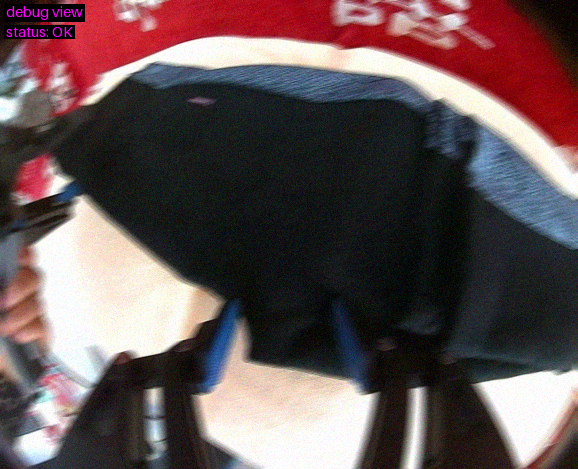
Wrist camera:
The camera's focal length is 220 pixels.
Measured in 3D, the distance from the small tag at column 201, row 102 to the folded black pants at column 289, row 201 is 13.4 centimetres.
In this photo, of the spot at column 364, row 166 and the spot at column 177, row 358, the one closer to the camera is the spot at column 177, row 358.
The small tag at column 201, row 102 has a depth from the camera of 16.2 centimetres.
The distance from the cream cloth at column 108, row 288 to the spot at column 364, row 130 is 29.7 centimetres.
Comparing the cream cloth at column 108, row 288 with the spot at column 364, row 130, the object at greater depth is the cream cloth at column 108, row 288.
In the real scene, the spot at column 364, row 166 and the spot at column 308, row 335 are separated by 10.7 centimetres, point to point.
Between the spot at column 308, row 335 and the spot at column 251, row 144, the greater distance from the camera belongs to the spot at column 251, row 144.
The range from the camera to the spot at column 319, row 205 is 12.9 centimetres.
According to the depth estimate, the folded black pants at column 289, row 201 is 13.4 centimetres from the camera.
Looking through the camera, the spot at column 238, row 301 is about 13.1 centimetres away.
